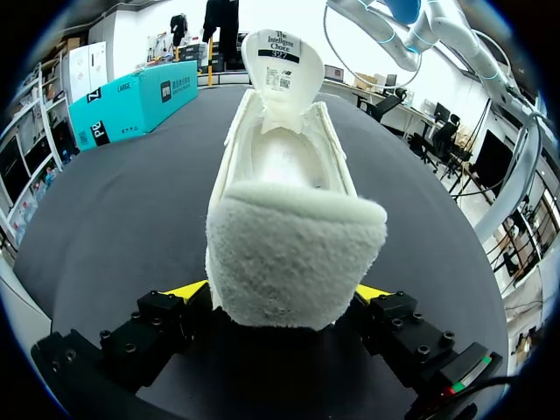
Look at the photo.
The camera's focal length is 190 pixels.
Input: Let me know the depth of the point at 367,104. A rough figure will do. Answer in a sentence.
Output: The point at 367,104 sits about 1664mm away.
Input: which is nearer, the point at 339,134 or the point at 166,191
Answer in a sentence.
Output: The point at 166,191 sits closer.
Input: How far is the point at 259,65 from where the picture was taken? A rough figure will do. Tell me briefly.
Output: Maybe 115mm.
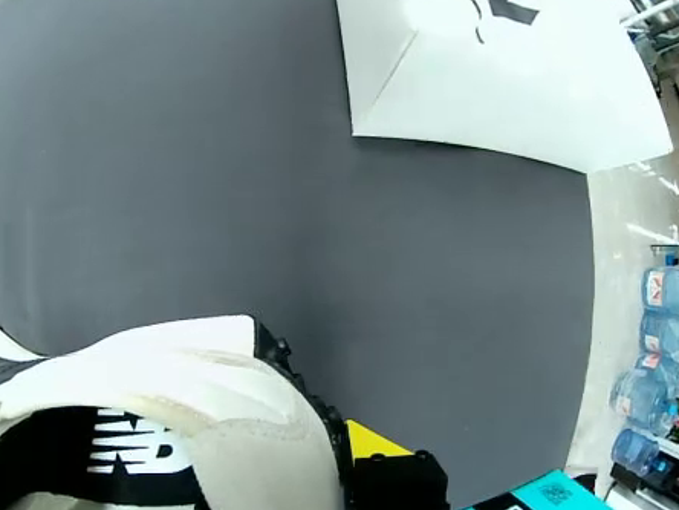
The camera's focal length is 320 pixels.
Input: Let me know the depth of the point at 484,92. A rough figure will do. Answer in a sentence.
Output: The point at 484,92 sits about 281mm away.
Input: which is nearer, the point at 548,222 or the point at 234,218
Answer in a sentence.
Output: The point at 234,218 sits closer.
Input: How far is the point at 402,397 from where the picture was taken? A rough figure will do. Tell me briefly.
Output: Maybe 257mm.
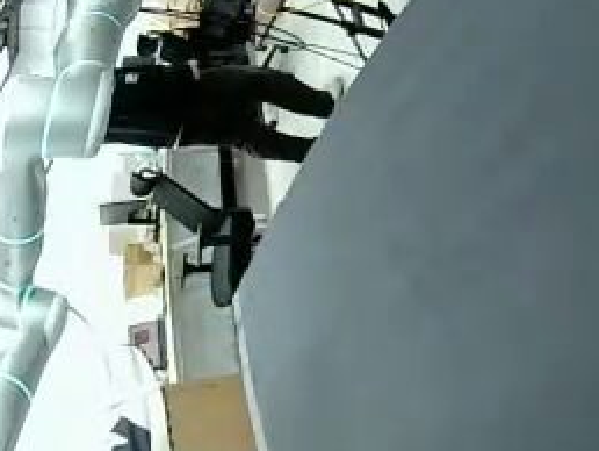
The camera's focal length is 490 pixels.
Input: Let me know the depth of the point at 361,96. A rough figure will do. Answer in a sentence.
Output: The point at 361,96 sits about 754mm away.
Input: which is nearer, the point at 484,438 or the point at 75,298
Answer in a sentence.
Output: The point at 484,438 sits closer.
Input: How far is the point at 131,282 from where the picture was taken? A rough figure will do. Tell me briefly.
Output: Maybe 3394mm.
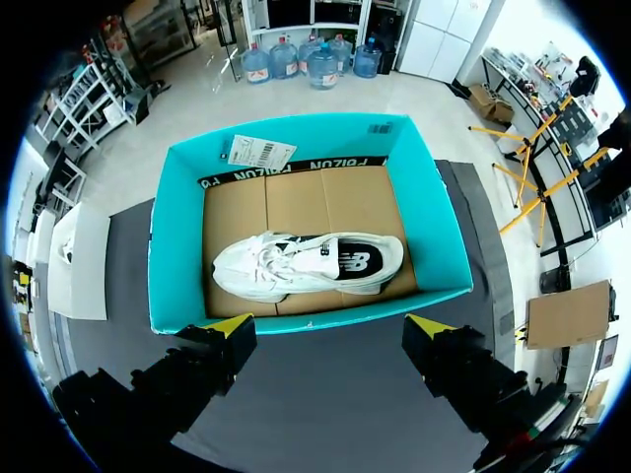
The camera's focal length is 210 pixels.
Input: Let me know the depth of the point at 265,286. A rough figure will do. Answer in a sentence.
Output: The point at 265,286 sits about 267mm away.
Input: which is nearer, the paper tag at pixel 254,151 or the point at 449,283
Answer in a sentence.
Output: The point at 449,283 sits closer.
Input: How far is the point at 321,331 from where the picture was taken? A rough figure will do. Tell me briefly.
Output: Maybe 327mm.
